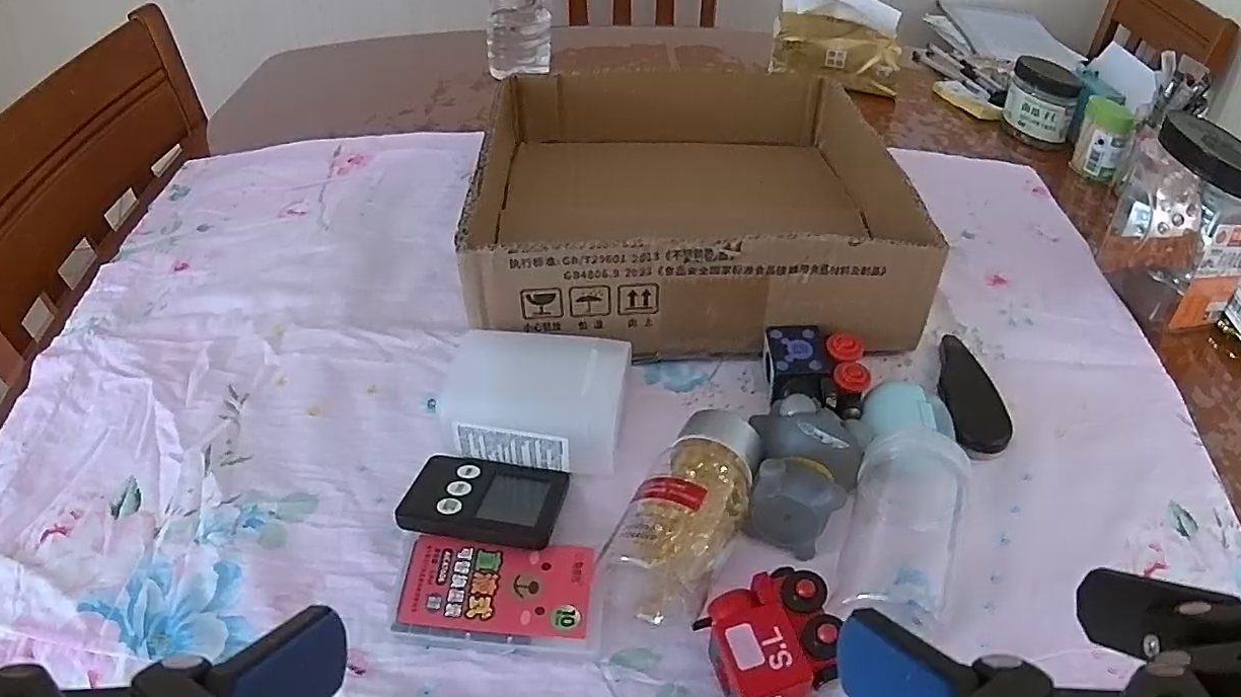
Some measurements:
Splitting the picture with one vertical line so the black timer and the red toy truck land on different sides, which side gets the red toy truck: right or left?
Right

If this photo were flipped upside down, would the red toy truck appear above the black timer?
Yes

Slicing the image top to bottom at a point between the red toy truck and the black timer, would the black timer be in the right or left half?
Left

